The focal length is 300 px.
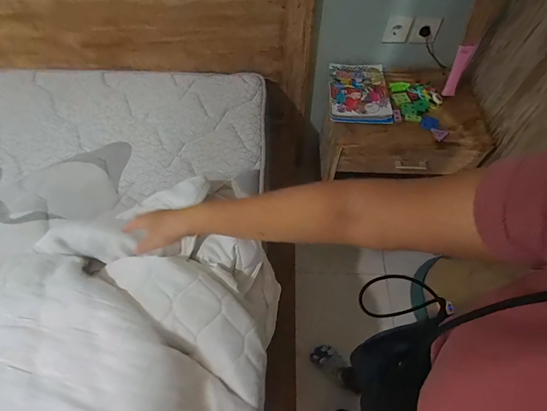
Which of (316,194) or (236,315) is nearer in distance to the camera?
(316,194)

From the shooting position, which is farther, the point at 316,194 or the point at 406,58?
the point at 406,58

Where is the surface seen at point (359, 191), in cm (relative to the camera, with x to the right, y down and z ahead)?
(9.5, -1.6, 33.7)

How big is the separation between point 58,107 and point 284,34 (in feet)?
2.777

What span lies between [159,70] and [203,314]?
103.4 cm

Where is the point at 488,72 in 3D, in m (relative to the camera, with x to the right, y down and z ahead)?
(0.712, -0.439, 1.001)

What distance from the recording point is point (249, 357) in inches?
23.60

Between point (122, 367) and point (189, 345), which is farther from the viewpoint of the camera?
point (189, 345)

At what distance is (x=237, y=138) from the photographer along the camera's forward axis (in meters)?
1.000

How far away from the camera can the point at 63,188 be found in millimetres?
931

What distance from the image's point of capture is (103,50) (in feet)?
3.784

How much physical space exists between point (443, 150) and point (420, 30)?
1.466 ft

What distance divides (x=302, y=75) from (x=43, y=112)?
3.126ft

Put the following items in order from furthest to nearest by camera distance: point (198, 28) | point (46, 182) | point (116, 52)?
point (116, 52)
point (198, 28)
point (46, 182)

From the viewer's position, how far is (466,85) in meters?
1.099

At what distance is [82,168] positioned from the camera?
3.167 feet

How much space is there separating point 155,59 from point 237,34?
356 millimetres

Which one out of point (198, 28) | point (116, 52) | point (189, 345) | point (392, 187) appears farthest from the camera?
point (116, 52)

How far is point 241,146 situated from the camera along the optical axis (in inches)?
38.57

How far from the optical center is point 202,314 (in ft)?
2.010

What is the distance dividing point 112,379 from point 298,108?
113.9 cm

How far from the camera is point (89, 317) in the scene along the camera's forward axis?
54.8cm

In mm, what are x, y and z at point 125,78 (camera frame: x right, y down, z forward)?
(-559, -481, 1142)
